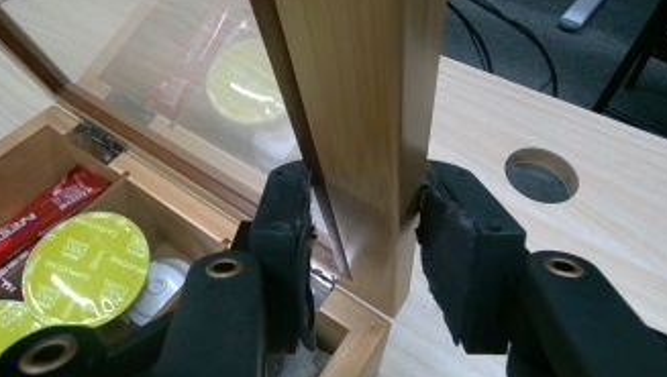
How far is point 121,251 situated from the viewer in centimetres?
19.8

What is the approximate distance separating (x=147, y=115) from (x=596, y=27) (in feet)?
5.32

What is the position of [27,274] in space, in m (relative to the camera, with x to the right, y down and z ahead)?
(-0.133, 0.037, 0.192)

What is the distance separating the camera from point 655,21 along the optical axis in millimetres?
818

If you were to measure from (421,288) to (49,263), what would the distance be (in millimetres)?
193

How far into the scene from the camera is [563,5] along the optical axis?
1.51m

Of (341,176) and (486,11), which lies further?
(486,11)

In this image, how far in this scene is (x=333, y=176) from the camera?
0.09 m

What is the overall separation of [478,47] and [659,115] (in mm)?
526

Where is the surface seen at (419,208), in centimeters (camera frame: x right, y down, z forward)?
(2.0, 0.5, 10.2)

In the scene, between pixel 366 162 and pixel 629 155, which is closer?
pixel 366 162

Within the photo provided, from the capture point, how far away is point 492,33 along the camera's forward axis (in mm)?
1426

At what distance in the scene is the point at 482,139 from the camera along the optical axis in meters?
0.34

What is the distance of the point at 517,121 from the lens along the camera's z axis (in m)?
0.35

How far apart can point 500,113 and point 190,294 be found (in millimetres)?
335

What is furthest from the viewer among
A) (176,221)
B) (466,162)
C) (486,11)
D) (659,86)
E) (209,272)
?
(486,11)

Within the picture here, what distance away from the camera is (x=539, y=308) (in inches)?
2.47

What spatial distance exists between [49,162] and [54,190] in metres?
0.02

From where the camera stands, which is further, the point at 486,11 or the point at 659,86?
the point at 486,11

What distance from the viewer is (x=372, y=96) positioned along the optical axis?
69 mm

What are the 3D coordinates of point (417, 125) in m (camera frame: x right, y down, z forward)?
(0.014, -0.011, 0.076)

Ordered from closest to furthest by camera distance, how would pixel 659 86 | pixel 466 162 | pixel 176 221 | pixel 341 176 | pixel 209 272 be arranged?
pixel 209 272 → pixel 341 176 → pixel 176 221 → pixel 466 162 → pixel 659 86

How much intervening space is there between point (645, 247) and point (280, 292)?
29.1 cm
